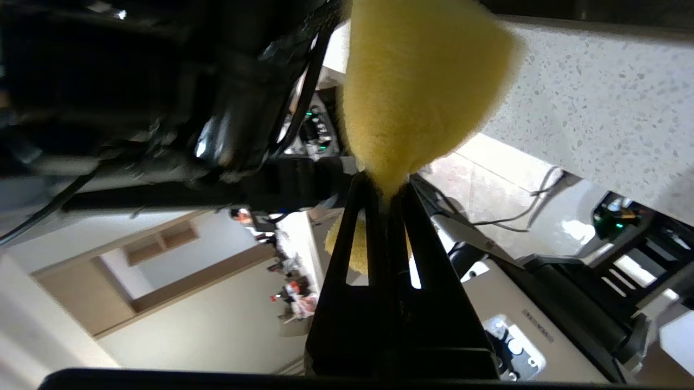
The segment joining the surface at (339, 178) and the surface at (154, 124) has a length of 396 mm.
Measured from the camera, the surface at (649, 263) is 778 mm away.
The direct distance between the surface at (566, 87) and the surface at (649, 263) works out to 791 mm.
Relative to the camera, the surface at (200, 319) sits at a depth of 3778 mm.
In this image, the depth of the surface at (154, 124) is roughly 148 mm.
